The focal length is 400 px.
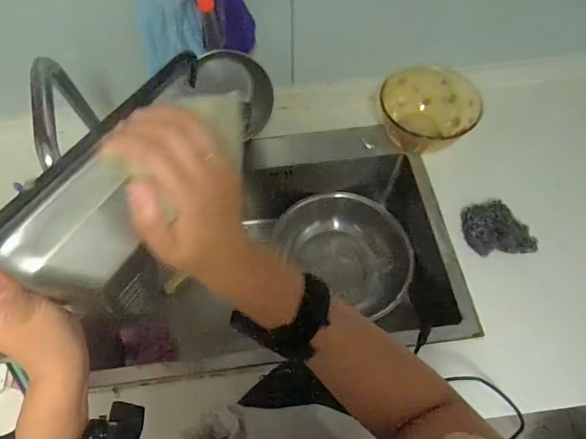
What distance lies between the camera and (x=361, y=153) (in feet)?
2.72

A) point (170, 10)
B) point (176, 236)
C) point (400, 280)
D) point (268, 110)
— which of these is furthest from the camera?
point (400, 280)

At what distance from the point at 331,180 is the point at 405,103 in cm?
20.9

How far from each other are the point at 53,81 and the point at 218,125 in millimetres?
328

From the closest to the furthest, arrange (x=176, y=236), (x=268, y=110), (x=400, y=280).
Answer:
1. (x=176, y=236)
2. (x=268, y=110)
3. (x=400, y=280)

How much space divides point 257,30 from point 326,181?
0.32m

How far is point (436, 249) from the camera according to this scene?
0.73 metres

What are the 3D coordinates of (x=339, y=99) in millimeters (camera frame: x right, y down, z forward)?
(101, -259, 880)

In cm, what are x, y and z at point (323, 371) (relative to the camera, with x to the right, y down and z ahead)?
(3.0, 15.3, 40.7)

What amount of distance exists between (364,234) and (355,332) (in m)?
0.50

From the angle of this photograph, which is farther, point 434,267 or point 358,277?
point 358,277

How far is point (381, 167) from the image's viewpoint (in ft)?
2.73

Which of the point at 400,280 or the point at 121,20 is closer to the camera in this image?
the point at 121,20

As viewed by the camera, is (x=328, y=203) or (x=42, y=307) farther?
(x=328, y=203)

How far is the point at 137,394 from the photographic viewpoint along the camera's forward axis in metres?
0.61

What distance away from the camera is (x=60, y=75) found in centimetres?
52.3

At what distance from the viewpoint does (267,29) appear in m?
0.71

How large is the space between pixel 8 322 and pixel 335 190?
2.206ft

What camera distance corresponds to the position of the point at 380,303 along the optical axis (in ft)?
2.90

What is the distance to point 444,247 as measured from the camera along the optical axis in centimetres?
72.1

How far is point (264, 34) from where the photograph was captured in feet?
2.34

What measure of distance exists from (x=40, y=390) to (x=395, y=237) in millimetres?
703

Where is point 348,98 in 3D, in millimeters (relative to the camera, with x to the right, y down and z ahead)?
(119, -262, 879)
